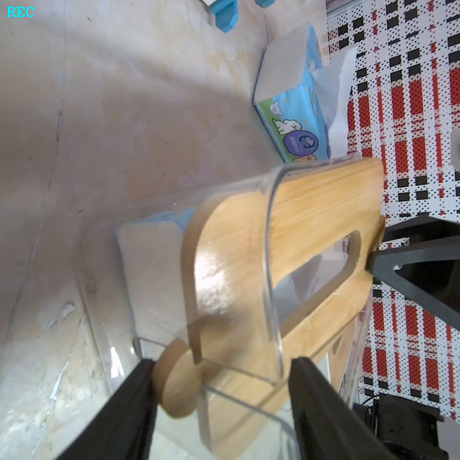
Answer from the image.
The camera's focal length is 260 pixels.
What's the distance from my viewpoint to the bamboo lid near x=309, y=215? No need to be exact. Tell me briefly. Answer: About 12 cm.
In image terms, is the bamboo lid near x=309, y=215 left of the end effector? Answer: No
